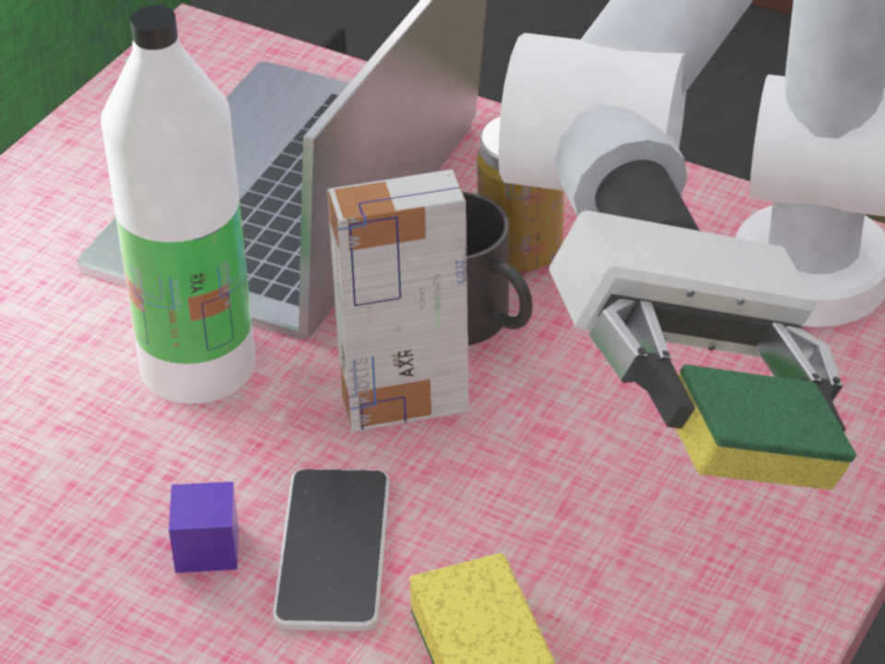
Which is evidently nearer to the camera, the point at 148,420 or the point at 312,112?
the point at 148,420

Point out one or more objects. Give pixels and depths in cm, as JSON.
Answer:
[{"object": "block", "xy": [204, 527], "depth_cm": 142.6}, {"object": "box", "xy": [400, 298], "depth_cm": 147.9}]

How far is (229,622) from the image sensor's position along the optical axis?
1.419m

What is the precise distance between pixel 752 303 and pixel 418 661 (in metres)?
0.362

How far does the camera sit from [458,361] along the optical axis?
1.532 m

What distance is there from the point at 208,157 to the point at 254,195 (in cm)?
30.3

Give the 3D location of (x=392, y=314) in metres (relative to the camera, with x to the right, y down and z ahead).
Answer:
(-0.035, -0.012, 1.487)

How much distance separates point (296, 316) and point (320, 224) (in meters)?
0.100

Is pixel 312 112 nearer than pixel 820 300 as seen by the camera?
No

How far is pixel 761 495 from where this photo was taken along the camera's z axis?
149.7 centimetres

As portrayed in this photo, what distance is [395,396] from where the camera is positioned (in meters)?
1.539

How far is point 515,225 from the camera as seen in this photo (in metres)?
1.649

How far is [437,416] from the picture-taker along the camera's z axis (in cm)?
156.2

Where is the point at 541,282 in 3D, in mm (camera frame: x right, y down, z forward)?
(78, -39, 1677)

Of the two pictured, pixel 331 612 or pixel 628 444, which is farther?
pixel 628 444

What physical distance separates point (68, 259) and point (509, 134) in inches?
21.65

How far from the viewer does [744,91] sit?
350.2 centimetres

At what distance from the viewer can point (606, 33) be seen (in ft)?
4.260
